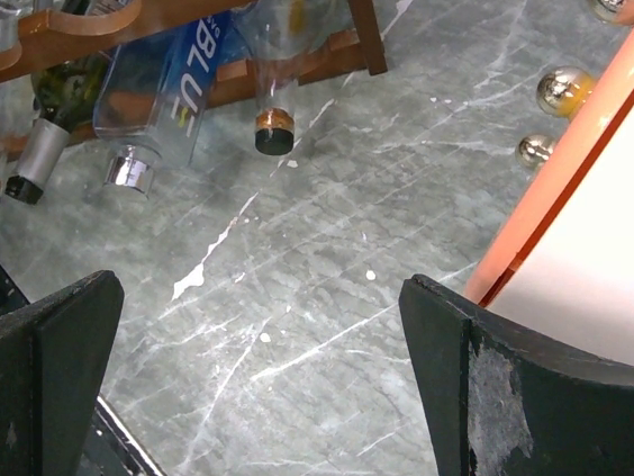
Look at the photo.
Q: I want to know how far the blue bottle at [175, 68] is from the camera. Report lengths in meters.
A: Approximately 0.349 meters.
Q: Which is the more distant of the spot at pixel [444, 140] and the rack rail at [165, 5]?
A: That would be the spot at pixel [444, 140].
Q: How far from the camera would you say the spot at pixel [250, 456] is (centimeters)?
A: Close to 36.7 centimeters.
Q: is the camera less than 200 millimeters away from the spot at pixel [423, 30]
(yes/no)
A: No
